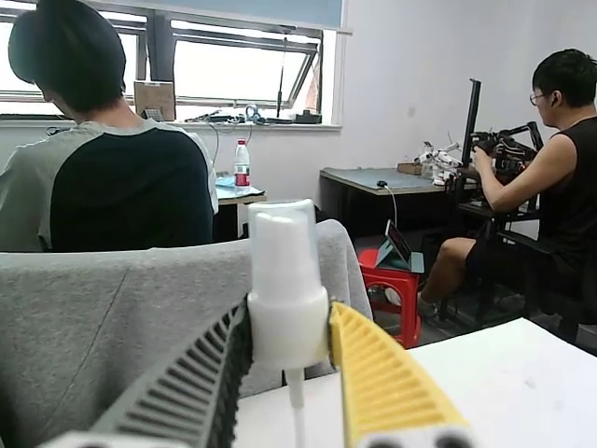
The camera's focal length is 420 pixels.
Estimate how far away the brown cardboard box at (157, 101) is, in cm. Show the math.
Real size ~ 17.8 cm
Edges: (134, 101), (174, 101)
Size in the image = 174 - 134 = 40 px
Distance = focal length * real size / size in the image = 420 * 17.8 / 40 = 186.9 cm
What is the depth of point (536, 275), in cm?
151.6
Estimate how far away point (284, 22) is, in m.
2.20
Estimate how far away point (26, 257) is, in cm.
39.8
